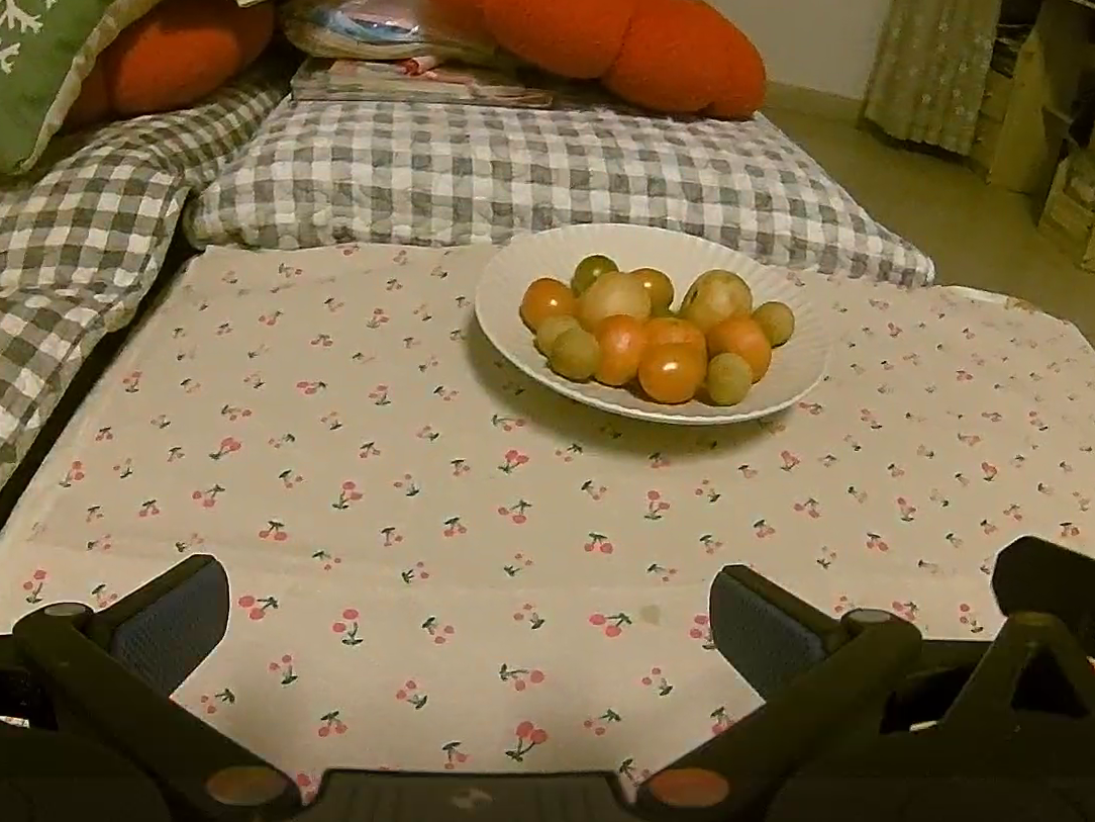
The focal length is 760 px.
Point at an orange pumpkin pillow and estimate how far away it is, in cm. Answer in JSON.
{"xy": [562, 9], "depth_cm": 58.0}
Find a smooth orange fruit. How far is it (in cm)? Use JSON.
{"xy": [669, 370], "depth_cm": 37.5}
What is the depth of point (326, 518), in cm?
35.0
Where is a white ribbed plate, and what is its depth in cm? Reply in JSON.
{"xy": [556, 251], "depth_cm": 48.9}
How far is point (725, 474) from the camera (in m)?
0.379
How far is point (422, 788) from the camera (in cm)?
6.1
